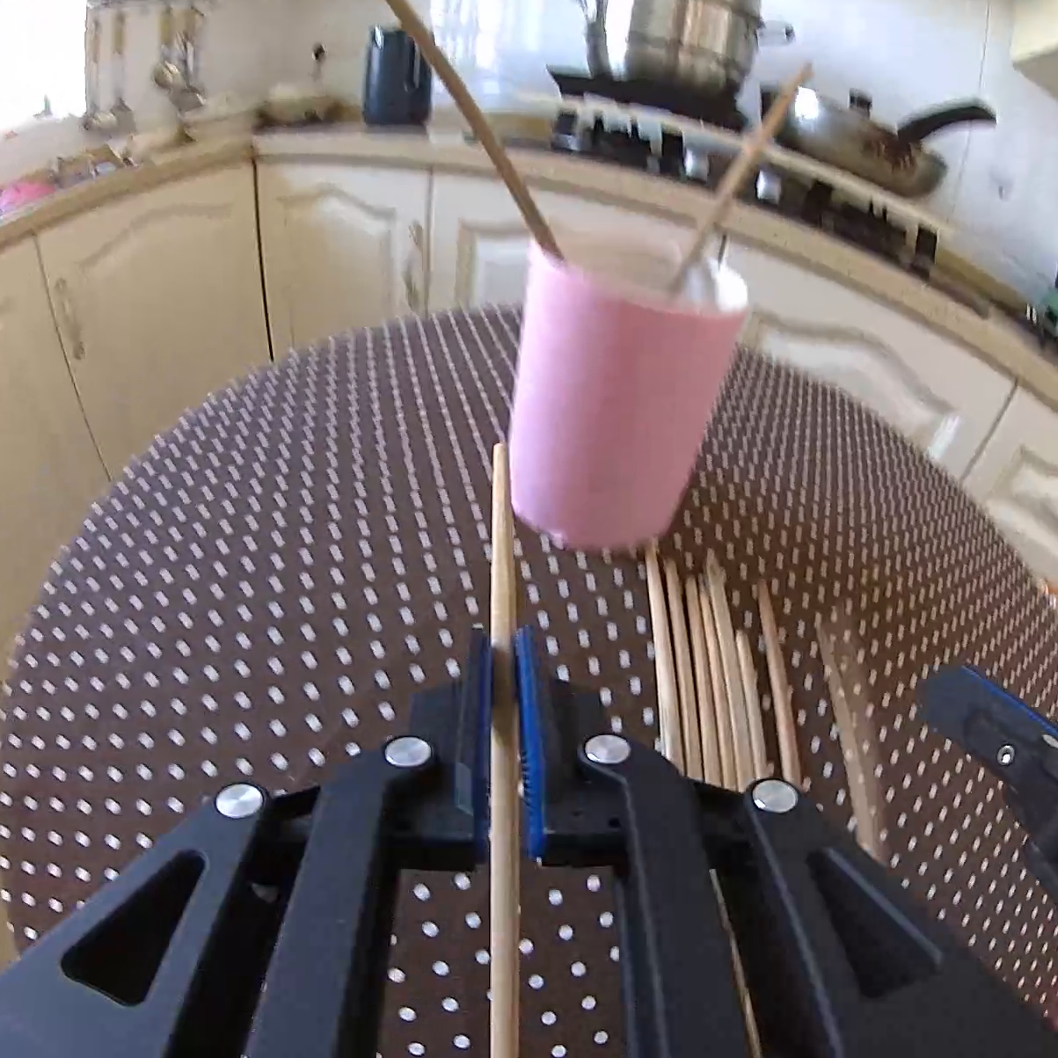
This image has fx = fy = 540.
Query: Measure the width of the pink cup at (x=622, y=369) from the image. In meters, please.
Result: 0.07
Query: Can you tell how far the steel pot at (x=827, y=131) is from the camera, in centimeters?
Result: 49
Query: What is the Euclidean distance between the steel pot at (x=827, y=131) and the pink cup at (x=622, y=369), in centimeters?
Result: 69
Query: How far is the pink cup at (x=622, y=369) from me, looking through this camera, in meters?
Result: 0.17
